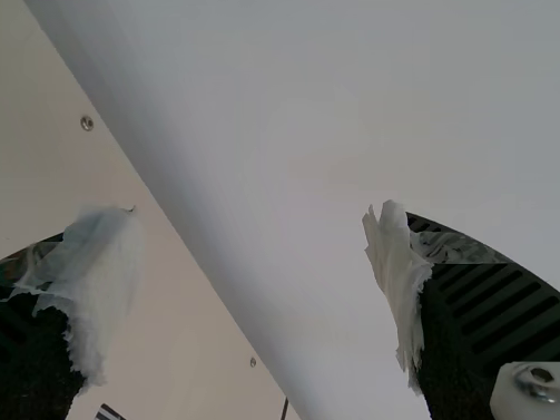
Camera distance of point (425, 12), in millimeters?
351 mm
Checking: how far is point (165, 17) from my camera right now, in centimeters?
40.4 cm
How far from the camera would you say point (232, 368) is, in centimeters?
62.0 cm
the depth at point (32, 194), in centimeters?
35.8 cm
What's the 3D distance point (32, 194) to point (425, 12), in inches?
13.9 in
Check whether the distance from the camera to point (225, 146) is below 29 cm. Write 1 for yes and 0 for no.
0
